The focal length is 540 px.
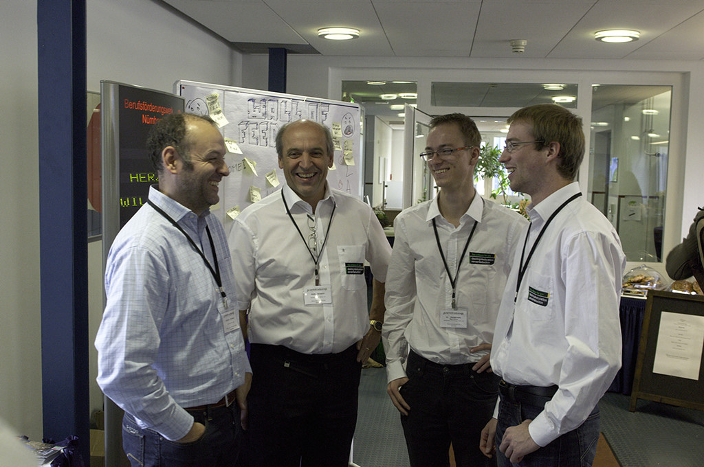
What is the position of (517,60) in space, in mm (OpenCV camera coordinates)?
(1820, -1910, 5973)

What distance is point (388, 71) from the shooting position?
6180 millimetres

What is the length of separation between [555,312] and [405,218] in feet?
2.57

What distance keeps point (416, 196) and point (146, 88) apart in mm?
3065

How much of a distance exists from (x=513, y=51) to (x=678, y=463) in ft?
12.9

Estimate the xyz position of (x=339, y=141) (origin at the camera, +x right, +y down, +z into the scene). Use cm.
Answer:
(-8, -64, 374)

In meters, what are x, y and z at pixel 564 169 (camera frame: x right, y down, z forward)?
(0.60, -0.18, 1.54)

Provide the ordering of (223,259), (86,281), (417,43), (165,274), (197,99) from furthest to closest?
(417,43) > (197,99) > (86,281) > (223,259) > (165,274)

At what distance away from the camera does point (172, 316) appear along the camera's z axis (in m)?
1.43

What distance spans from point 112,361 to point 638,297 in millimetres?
4078

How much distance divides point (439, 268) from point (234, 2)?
2962 mm

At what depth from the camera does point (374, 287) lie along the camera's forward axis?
243 centimetres

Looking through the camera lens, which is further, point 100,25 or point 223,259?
point 100,25

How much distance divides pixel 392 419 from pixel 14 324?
2.43 meters

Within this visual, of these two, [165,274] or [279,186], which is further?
[279,186]

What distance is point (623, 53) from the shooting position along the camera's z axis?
216 inches

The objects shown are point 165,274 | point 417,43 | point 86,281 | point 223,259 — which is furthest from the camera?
point 417,43

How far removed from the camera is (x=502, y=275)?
1.97m

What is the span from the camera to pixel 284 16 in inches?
172

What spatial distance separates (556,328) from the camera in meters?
1.40

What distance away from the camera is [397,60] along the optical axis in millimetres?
6098

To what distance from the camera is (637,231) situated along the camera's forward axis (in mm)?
6160

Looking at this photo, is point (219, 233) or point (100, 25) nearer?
point (219, 233)
